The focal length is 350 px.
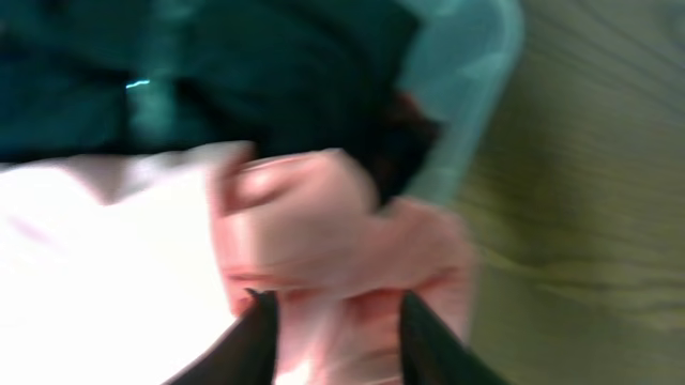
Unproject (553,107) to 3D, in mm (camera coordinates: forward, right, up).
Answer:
(305, 190, 74)

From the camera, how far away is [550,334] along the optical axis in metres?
0.307

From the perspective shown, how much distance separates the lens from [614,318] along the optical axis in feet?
1.031

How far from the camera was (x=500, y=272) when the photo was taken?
30.1 centimetres

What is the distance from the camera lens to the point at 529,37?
302 mm

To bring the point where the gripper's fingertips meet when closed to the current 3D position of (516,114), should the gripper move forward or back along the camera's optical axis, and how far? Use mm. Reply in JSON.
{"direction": "forward", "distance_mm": 206}

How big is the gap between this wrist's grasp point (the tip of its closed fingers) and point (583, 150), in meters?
0.315

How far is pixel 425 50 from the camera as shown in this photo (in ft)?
0.559

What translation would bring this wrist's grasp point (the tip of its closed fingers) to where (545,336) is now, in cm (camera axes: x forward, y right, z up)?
(21.1, 18.3, -9.5)

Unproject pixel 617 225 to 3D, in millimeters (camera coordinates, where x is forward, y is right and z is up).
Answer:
(314, 253, -31)

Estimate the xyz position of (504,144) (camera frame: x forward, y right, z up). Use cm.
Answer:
(30.0, 14.3, 4.0)

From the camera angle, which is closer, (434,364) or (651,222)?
(434,364)

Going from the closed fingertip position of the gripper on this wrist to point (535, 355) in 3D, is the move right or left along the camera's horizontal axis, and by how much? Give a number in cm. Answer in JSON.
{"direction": "right", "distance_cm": 17.4}

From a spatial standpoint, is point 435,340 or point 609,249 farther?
point 609,249

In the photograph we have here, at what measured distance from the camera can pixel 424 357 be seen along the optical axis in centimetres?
6.7

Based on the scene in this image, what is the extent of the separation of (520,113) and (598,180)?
3.78 inches

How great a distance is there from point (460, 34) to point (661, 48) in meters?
0.292

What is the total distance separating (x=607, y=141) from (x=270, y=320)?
1.164ft

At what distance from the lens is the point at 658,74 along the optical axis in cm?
31.7

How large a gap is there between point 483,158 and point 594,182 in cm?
10.9

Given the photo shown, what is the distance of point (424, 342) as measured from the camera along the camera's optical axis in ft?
0.221

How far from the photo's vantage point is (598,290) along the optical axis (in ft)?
1.024

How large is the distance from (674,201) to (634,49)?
0.478 feet

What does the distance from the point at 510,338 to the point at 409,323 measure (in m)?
0.278
